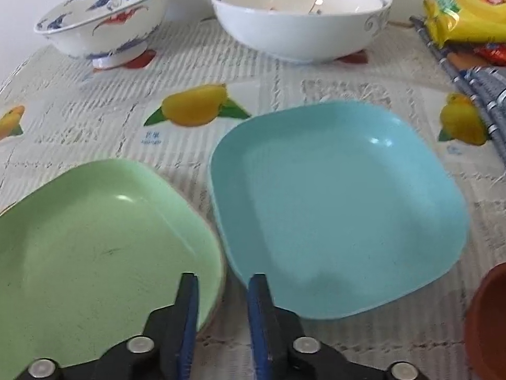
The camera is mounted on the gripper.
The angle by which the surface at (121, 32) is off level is 67°.
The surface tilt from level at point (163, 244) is 10°.
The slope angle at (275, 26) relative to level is 73°.
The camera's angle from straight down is 38°.
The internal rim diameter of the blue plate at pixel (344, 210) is 14 cm.
